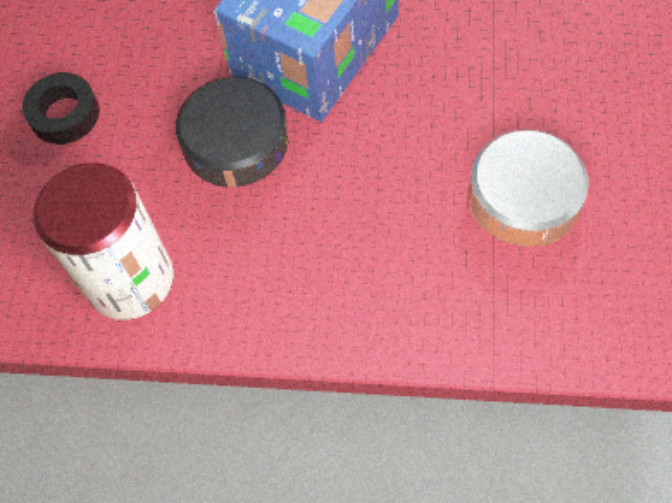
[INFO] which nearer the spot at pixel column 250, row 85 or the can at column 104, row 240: the can at column 104, row 240
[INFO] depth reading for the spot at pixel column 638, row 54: 30.5 in
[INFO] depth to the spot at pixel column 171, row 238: 28.6 in
